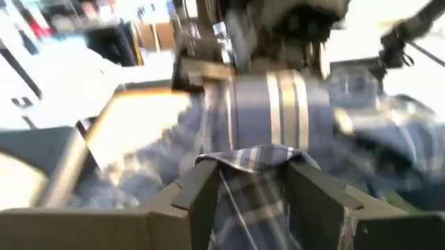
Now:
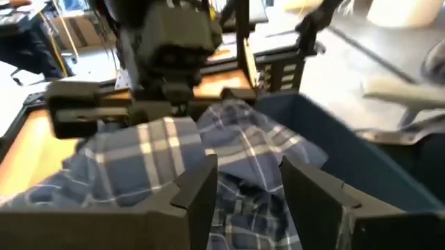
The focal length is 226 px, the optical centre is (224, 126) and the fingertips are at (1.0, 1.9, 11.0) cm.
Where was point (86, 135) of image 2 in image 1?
[196, 91]
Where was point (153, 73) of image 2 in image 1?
[271, 41]
